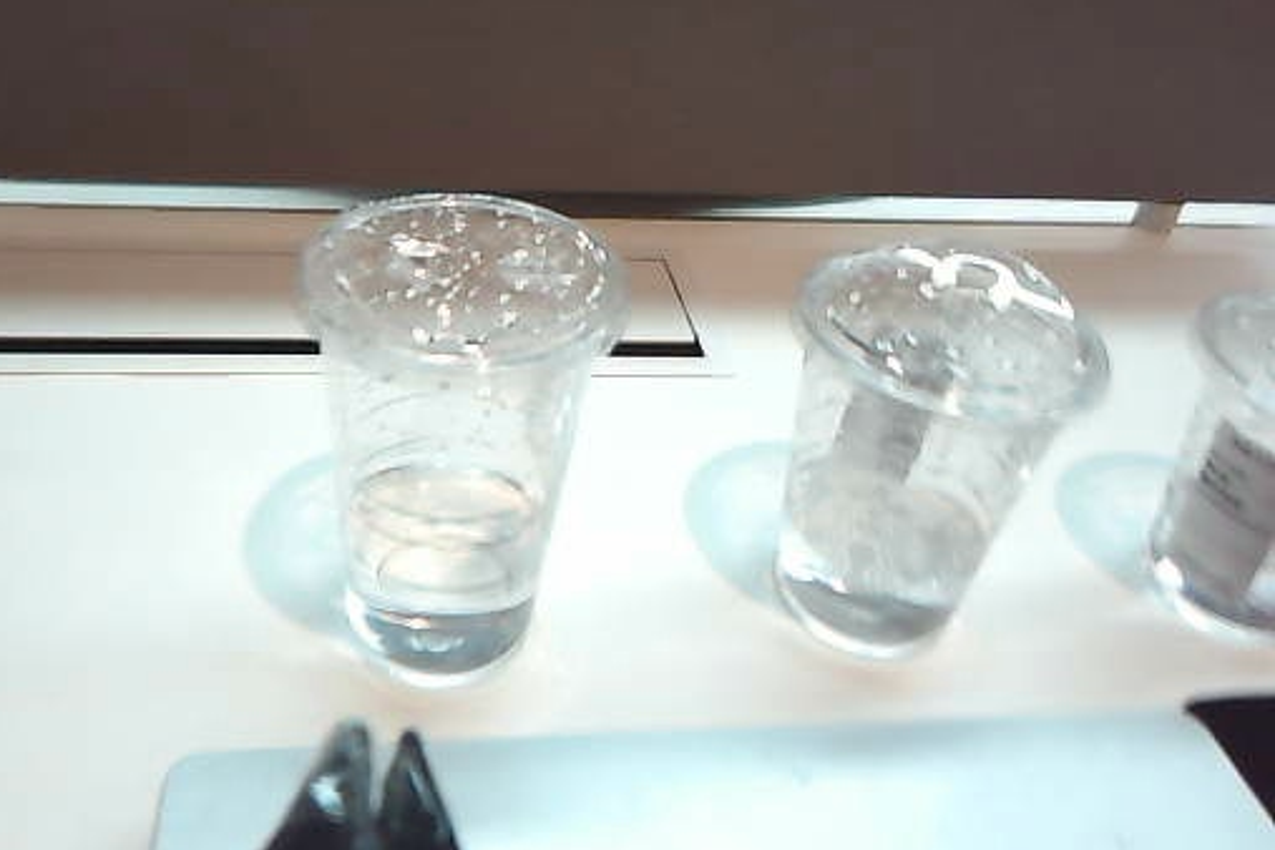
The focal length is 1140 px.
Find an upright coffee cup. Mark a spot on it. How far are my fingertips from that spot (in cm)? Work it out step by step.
Where the fingertips would meet: at (379, 770), depth ≈ 9.5 cm
Upright coffee cup: at (453, 438), depth ≈ 32.1 cm
Ahead = object depth − fingertip depth = 32.1 − 9.5 = 22.6 cm
Right of the fingertips ≈ -0.1 cm
Down from the fingertips ≈ -0.2 cm
Total distance = √(ahead² + right² + down²) = √(22.6² + (-0.1)² + (-0.2)²) = 22.6 cm
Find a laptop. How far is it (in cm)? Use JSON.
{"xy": [723, 828], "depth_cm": 32.8}
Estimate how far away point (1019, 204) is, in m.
0.730
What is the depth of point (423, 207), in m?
0.360
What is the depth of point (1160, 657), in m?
0.423
